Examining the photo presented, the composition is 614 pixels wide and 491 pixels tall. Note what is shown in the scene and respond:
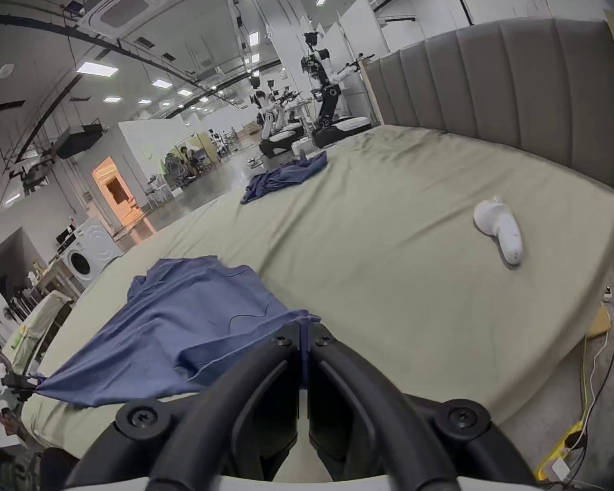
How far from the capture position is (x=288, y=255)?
43.6cm

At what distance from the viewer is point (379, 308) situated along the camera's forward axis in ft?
0.89

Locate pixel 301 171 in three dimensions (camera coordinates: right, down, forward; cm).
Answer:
(-1.9, -26.4, 77.6)

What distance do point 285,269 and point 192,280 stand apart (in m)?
0.21

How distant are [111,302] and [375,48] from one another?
10.659 ft

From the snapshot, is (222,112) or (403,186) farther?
(222,112)

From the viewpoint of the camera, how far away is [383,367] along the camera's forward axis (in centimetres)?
20.9

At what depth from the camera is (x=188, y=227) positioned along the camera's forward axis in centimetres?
87.9

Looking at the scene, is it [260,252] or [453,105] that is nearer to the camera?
[260,252]

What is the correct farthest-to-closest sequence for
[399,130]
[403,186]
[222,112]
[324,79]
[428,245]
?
[222,112]
[324,79]
[399,130]
[403,186]
[428,245]

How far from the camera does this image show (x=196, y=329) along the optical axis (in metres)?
0.33

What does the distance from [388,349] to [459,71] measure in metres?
0.76

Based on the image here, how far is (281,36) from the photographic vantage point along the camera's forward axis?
13.628 ft

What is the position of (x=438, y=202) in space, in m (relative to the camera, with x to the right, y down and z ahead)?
(0.254, -0.079, 0.385)

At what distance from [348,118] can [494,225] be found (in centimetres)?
272.8

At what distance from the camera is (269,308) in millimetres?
311

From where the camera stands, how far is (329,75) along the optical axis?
198.8cm

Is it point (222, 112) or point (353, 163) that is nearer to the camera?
point (353, 163)

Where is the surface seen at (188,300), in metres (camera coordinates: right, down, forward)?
(-0.226, 0.108, 0.390)

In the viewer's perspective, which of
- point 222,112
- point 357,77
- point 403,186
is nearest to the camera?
point 403,186

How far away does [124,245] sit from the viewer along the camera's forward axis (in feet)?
12.04

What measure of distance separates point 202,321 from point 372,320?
0.26 metres

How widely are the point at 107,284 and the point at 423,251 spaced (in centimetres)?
120.4
